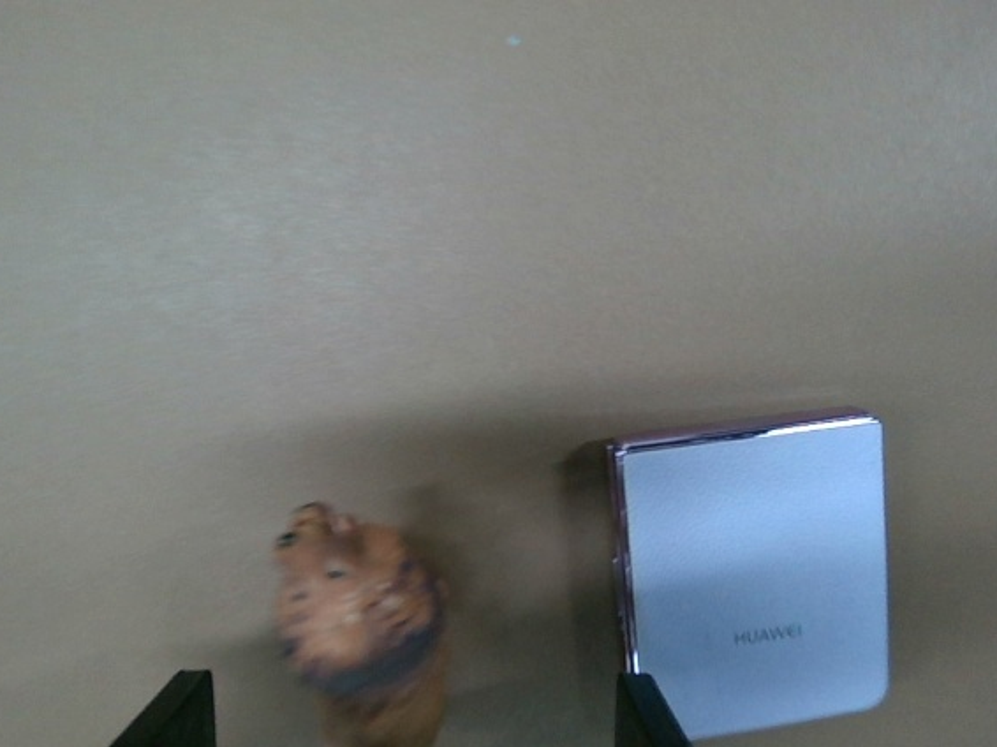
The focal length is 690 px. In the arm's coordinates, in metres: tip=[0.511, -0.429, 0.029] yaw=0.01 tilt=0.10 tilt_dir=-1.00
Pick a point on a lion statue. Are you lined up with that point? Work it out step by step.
Lion statue: at (363, 654)
Where the gripper would land: (417, 688)
Error right in the image ~ -0.009 m
Error up in the image ~ 0.025 m
Image right, in the arm's axes = (cos(yaw), sin(yaw)) = (cos(0.01), sin(0.01)) = (1.000, 0.010)
Image up, in the arm's axes = (-sin(yaw), cos(yaw)) = (-0.010, 1.000)
Move = error right * image right + error up * image up = -0.009 * (1.000, 0.010) + 0.025 * (-0.010, 1.000) = (-0.009, 0.025) m
Goal = tip + move = (0.511, -0.429) + (-0.009, 0.025) = (0.502, -0.404) m
Length of the move = sqrt((-0.009)**2 + 0.025**2) = 0.027 m
Lined up (within 0.02 m)? 0.027 >= 0.02, so no
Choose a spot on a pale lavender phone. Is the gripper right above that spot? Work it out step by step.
Pale lavender phone: at (754, 573)
Where the gripper would land: (417, 688)
Error right in the image ~ 0.093 m
Error up in the image ~ 0.017 m
Image right, in the arm's axes = (cos(yaw), sin(yaw)) = (cos(0.01), sin(0.01)) = (1.000, 0.010)
Image up, in the arm's axes = (-sin(yaw), cos(yaw)) = (-0.010, 1.000)
Move = error right * image right + error up * image up = 0.093 * (1.000, 0.010) + 0.017 * (-0.010, 1.000) = (0.093, 0.018) m
Goal = tip + move = (0.511, -0.429) + (0.093, 0.018) = (0.604, -0.411) m
Length of the move = sqrt(0.093**2 + 0.018**2) = 0.095 m
Lined up (within 0.02 m)? 0.095 >= 0.02, so no
